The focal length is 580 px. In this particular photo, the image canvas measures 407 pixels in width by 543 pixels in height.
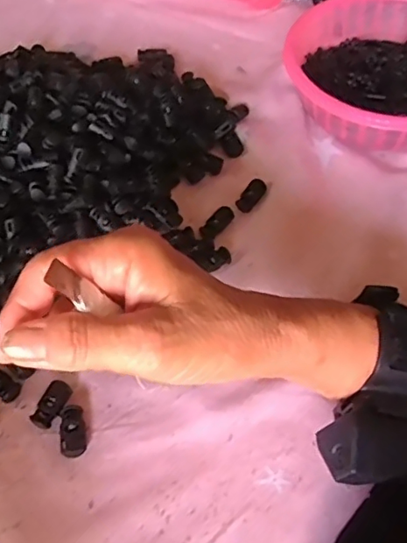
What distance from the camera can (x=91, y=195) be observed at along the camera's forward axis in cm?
41.1

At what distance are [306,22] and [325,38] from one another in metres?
0.03

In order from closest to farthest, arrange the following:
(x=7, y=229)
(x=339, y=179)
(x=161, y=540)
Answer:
(x=161, y=540) → (x=7, y=229) → (x=339, y=179)

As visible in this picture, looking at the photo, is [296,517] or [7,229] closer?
[296,517]

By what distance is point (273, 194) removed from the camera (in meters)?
0.43

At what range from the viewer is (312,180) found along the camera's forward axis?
0.44 meters

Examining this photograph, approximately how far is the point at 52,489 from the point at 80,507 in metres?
0.02

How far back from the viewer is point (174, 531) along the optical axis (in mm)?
307

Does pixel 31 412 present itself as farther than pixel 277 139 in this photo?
No

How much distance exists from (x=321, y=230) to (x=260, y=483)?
0.18 meters

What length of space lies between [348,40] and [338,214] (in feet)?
0.63

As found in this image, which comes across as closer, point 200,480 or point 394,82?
point 200,480

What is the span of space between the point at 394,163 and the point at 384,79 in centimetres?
7.5

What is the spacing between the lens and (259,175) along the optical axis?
0.44 m

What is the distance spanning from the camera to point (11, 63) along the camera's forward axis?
46.7cm

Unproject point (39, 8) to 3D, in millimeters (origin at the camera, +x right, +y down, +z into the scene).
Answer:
(-159, -256, 563)

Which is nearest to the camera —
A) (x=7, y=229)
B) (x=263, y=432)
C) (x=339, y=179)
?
(x=263, y=432)

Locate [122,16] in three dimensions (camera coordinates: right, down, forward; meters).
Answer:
(-0.077, -0.245, 0.554)

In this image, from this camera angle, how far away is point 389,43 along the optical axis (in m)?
0.51

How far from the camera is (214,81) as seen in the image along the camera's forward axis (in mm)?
505

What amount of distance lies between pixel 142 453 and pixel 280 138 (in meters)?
0.27

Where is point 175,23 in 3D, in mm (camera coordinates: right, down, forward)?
(-26, -236, 547)

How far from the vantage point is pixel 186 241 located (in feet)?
1.33
